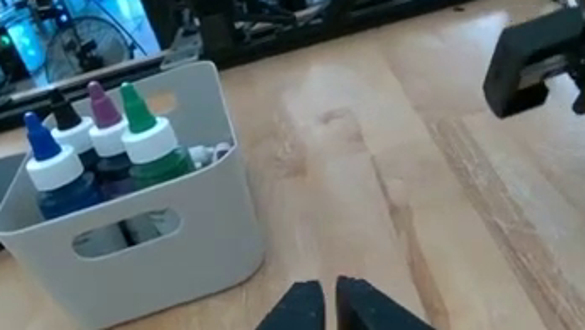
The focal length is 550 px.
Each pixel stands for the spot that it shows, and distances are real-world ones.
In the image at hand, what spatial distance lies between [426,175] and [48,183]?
0.232m

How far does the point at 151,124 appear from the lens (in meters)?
0.286

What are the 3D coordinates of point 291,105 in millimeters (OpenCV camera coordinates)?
(-1, -56, 526)

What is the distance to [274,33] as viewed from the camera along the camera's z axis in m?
0.685

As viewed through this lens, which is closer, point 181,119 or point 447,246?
point 447,246

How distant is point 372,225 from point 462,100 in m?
0.167

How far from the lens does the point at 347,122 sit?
465 millimetres

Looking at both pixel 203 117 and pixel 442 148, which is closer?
pixel 442 148

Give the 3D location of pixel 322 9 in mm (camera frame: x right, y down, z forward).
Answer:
(35, -188, 680)

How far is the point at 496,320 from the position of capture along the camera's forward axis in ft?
0.812

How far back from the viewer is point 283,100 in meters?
0.544

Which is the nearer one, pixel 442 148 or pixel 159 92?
pixel 442 148

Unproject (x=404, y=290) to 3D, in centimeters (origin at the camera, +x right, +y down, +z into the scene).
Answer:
(5.7, 6.4, 27.9)

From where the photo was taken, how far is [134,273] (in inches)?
11.60

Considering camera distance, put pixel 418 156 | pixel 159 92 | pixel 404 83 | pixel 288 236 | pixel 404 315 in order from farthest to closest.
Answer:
pixel 404 83, pixel 159 92, pixel 418 156, pixel 288 236, pixel 404 315

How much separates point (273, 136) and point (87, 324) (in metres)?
0.234

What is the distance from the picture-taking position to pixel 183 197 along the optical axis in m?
0.277

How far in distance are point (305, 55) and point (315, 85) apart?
0.101m

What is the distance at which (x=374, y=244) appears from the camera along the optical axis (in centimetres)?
31.6

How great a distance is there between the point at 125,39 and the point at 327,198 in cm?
320.6

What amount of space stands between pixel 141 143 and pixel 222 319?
104 mm

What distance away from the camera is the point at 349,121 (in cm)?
46.7

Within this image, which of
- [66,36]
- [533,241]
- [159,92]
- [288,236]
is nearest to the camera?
[533,241]
